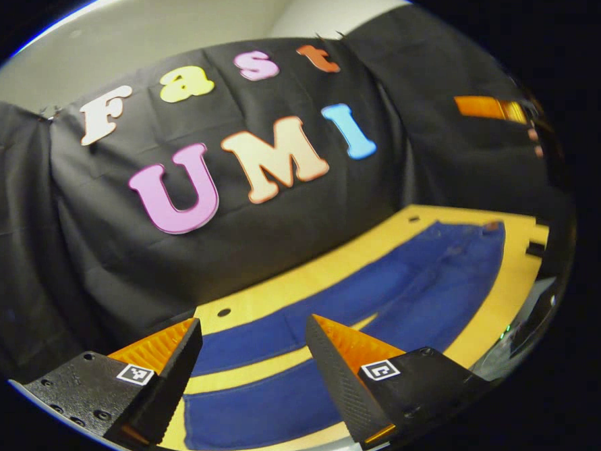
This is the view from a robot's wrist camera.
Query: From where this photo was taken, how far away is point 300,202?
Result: Maybe 82.6 centimeters.
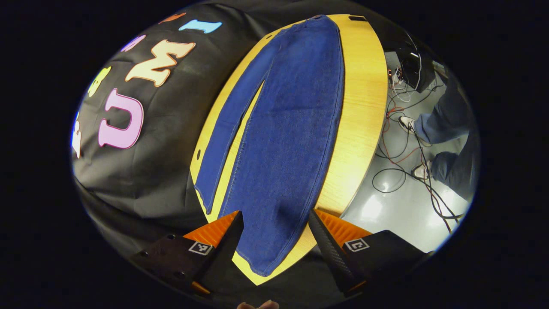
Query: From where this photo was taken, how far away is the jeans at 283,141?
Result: Maybe 20.7 centimeters.
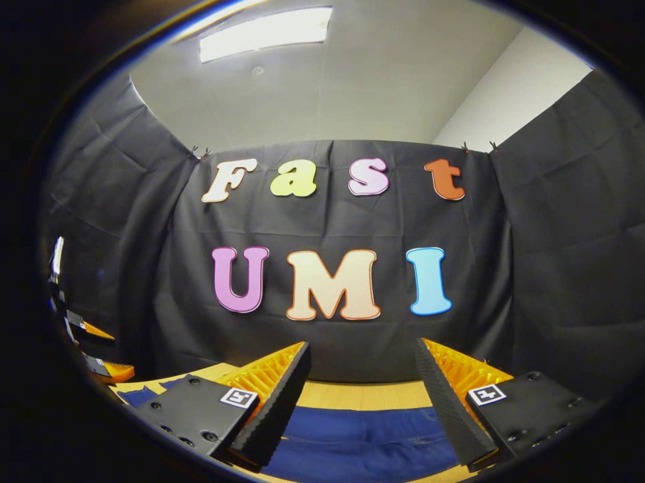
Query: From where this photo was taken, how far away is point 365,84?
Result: Maybe 131.6 centimeters.
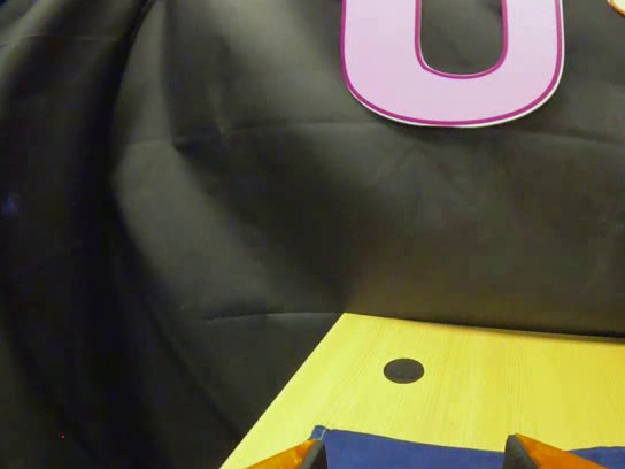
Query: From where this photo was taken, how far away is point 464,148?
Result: Maybe 41.3 centimeters.
